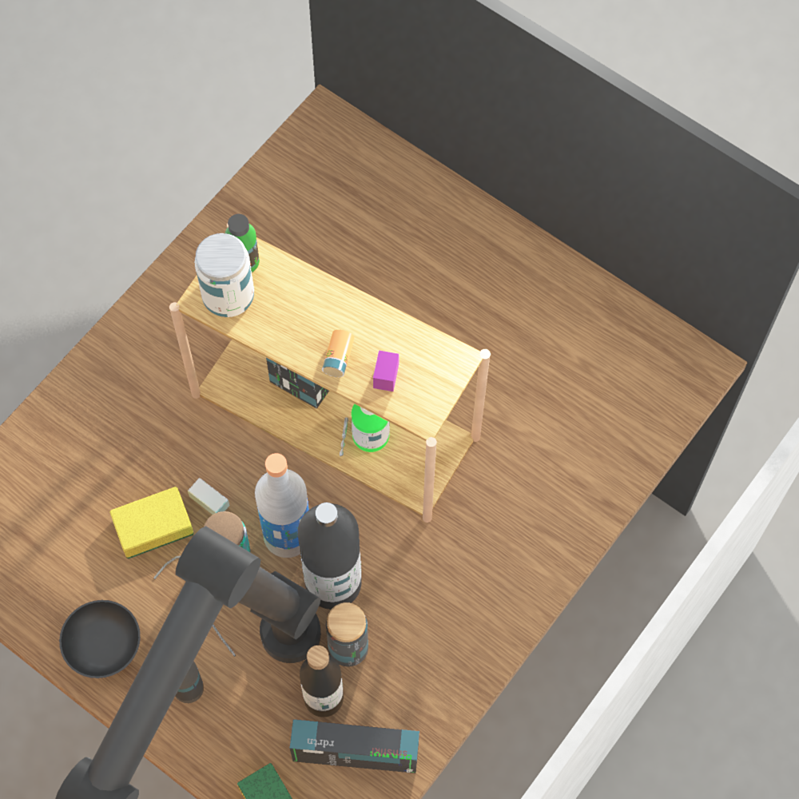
Taking depth into account, what's the distance between the bottle located at column 280, row 506 and the sponge located at column 152, row 522, in meters? Roughly is fine. Reply in plain English.
Going straight from the bottle located at column 280, row 506 to the sponge located at column 152, row 522 covers 0.3 m.
From this vantage point, how far off is the sponge located at column 152, row 522, in meters? Roughly is fine. Reply in plain English.
The photo places the sponge located at column 152, row 522 at a depth of 2.7 m.
distance camera the bottle located at column 280, row 506
[meters] Roughly is fine. Reply in plain English.
The range from the camera to the bottle located at column 280, row 506 is 2.5 m.
I need to know: is point column 499, row 763 over 2 m from the camera?
yes
Tell me the distance between point column 683, row 440 and point column 491, row 188. [meters] Roughly is fine. Reply in plain English.
A string stretched from point column 683, row 440 to point column 491, row 188 would measure 0.5 m.
From where this photo was taken, how far away is point column 491, row 188, in meters? Roughly is fine. Reply in plain English.
The photo places point column 491, row 188 at a depth of 3.0 m.
Camera-to-point column 683, row 440 range, in meters? Roughly is fine. Reply in plain English.
In camera coordinates, point column 683, row 440 has a depth of 2.8 m.
how far between point column 499, row 763 and point column 407, row 541
[meters] Roughly is fine. Reply in plain English.
The direct distance between point column 499, row 763 and point column 407, row 541 works out to 0.8 m.
